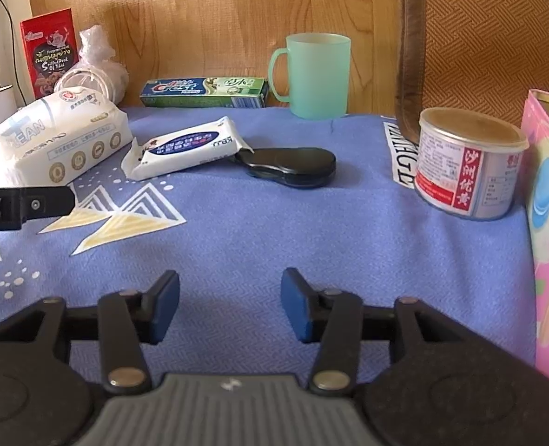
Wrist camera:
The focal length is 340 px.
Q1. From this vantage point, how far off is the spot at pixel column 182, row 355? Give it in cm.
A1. The camera is 13.9 centimeters from the spot at pixel column 182, row 355.

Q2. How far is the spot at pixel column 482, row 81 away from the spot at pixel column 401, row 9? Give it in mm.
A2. Just about 144 millimeters.

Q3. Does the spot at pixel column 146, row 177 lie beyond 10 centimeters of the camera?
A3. Yes

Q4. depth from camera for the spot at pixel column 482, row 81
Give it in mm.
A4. 376 millimeters or so.

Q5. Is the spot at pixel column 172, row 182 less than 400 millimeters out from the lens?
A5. Yes

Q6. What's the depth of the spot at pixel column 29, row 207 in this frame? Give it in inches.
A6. About 5.5 inches.

